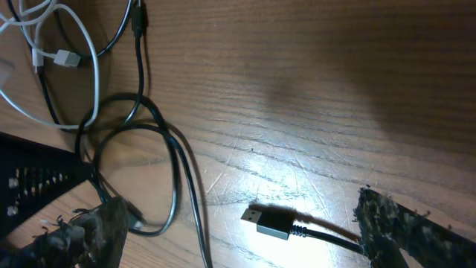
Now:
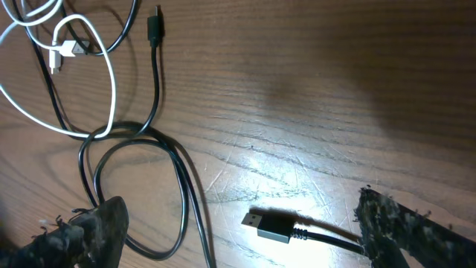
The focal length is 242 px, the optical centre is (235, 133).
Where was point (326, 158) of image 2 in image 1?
[326, 161]
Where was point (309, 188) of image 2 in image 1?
[309, 191]
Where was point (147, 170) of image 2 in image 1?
[147, 172]
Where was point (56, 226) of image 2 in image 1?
[57, 226]
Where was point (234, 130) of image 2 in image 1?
[234, 133]
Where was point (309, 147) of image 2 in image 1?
[308, 150]
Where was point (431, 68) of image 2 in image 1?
[430, 72]
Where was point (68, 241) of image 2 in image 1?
on the gripper
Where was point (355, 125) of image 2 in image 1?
[355, 128]
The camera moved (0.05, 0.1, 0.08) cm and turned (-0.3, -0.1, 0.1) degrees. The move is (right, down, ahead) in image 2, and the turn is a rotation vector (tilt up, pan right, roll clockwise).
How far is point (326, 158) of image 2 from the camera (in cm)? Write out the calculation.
In image 1: (326, 161)
Lens distortion: small
With the camera's turn undone = (326, 161) rotated by (0.3, 0.1, -0.1) degrees = (326, 160)
Disparity in y = 160 - 158 = 2 px, too small to triangulate
Depth ~ 14.4 cm
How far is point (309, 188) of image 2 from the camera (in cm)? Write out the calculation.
In image 1: (309, 191)
Lens distortion: small
With the camera's turn undone = (309, 191) rotated by (0.3, 0.1, -0.1) degrees = (309, 190)
Disparity in y = 190 - 188 = 2 px, too small to triangulate
Depth ~ 15.1 cm
